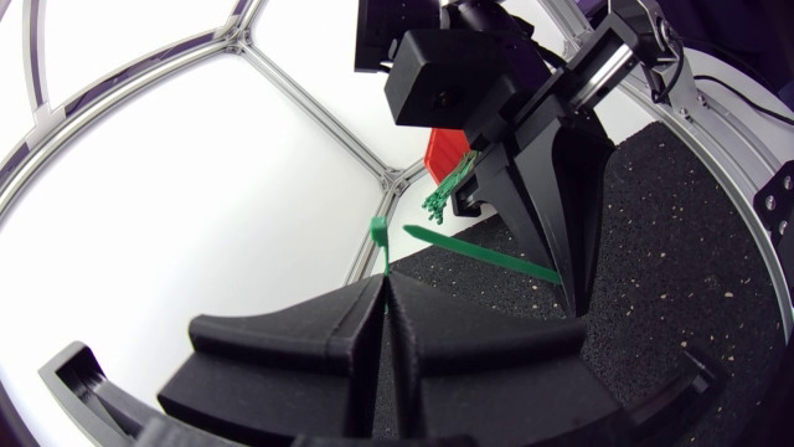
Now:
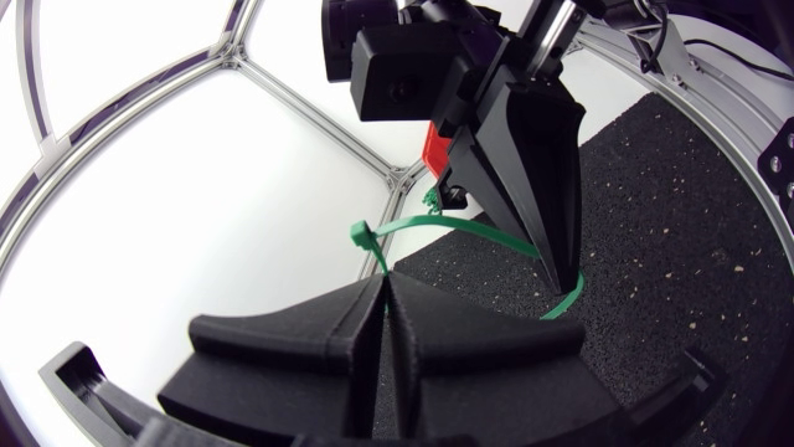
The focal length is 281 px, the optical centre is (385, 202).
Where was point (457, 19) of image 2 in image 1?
[498, 30]
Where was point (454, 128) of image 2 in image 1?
[486, 143]
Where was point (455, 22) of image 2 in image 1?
[497, 34]
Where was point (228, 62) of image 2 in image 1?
[233, 46]
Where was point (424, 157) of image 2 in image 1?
[426, 161]
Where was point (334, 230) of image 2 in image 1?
[327, 229]
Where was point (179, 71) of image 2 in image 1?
[182, 50]
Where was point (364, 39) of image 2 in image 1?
[414, 42]
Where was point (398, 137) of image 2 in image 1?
[397, 138]
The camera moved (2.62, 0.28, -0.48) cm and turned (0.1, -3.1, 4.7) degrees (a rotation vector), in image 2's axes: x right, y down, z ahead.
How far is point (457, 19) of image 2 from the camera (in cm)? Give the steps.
In image 1: (498, 30)
Lens distortion: too large to triangulate
Depth ≈ 14.5 cm
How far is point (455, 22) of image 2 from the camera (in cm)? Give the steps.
In image 1: (497, 34)
Lens distortion: too large to triangulate
Depth ≈ 14.0 cm
